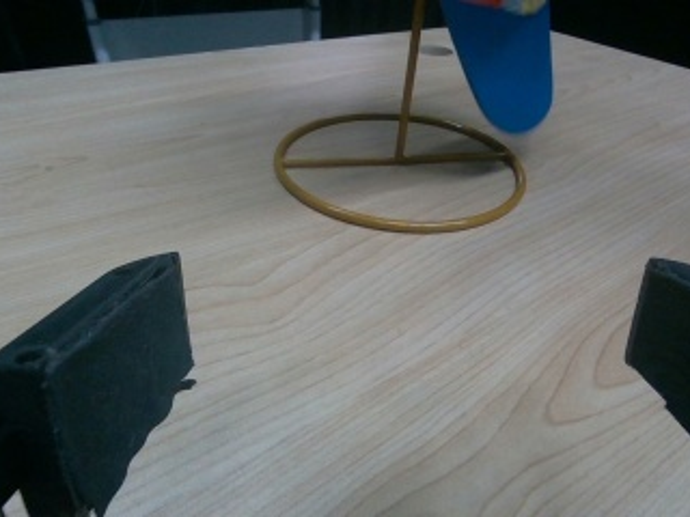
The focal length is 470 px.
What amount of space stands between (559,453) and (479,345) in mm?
49

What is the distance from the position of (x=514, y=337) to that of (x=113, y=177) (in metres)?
0.24

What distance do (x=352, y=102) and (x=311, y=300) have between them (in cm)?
24.4

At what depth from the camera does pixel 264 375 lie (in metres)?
0.17

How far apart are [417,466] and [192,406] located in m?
0.08

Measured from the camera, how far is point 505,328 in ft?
0.62

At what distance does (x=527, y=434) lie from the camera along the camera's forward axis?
152mm

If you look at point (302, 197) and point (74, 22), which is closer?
point (302, 197)

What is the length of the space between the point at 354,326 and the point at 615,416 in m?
0.10

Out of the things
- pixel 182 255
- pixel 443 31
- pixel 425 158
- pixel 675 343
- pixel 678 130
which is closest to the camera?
pixel 675 343

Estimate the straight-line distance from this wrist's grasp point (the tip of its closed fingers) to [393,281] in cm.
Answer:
10.0

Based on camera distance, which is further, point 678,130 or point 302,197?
point 678,130

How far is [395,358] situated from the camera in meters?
0.18

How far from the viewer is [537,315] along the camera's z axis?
0.646 feet

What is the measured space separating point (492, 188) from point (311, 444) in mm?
198

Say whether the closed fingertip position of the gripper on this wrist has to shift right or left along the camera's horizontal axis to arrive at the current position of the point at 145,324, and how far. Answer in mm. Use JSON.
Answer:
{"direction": "left", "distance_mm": 46}

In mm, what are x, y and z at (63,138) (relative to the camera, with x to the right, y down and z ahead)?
(-187, -80, 318)

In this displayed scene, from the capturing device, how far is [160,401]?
0.262ft

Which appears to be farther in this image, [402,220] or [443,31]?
[443,31]

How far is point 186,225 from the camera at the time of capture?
0.794 ft

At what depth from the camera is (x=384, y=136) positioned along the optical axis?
0.34 m

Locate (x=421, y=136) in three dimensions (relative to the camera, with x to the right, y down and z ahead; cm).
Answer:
(5.6, -8.9, 34.1)

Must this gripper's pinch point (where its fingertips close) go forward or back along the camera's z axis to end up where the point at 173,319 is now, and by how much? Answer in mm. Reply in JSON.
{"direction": "back", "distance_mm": 30}

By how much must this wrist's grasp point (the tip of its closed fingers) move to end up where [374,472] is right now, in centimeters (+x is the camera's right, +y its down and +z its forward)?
(-0.5, 5.8, 2.9)

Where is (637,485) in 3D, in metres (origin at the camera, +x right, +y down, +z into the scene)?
(0.090, 0.070, 0.139)

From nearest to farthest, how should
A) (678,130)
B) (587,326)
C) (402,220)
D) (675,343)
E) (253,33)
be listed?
(675,343) < (587,326) < (402,220) < (678,130) < (253,33)

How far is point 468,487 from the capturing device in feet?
0.45
